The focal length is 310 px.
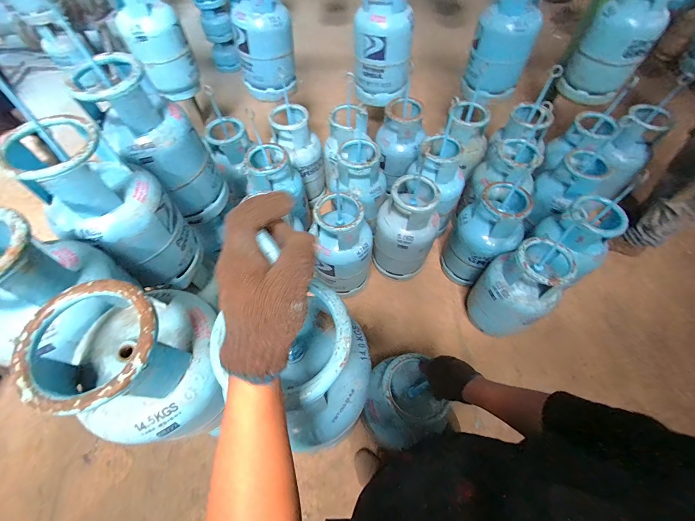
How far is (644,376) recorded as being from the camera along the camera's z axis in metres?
1.497

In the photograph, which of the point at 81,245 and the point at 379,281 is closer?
the point at 81,245

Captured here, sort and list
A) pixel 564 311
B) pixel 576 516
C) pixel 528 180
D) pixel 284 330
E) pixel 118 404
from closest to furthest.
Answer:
1. pixel 284 330
2. pixel 576 516
3. pixel 118 404
4. pixel 528 180
5. pixel 564 311

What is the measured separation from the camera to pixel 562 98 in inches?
73.05

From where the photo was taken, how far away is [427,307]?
1683mm

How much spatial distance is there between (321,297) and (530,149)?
1476mm

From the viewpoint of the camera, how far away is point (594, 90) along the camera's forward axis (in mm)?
1748

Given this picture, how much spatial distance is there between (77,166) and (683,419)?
248.1 cm

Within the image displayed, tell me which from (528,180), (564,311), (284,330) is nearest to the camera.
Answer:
(284,330)

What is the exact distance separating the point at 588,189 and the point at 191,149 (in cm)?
177.1

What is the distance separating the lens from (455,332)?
1630mm

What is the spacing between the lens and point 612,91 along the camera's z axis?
5.676 ft

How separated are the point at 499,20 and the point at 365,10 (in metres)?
0.620

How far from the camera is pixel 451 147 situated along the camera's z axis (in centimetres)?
152.3

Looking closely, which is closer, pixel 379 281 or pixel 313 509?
pixel 313 509

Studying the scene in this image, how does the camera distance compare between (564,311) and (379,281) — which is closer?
(379,281)

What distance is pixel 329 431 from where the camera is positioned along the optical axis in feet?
1.773

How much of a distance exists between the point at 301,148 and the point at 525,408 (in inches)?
59.05

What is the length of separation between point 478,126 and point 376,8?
2.370 feet

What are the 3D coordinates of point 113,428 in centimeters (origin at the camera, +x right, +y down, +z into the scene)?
(-42.3, 30.4, 55.9)

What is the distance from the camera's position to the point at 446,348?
5.256 feet

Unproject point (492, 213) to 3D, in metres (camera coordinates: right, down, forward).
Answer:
(0.615, -0.199, 1.315)

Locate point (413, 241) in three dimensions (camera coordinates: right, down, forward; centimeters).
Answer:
(30.3, -8.6, 141.1)
